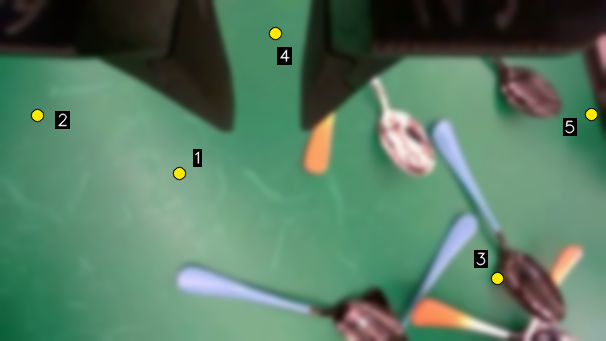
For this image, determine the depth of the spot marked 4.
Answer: Roughly 213 mm
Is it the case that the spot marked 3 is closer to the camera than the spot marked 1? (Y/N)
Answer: N
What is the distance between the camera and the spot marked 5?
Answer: Roughly 294 mm
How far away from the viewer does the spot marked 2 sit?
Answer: Roughly 181 mm
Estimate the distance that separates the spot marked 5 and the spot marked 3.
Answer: Roughly 184 mm
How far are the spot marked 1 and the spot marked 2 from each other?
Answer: Roughly 87 mm
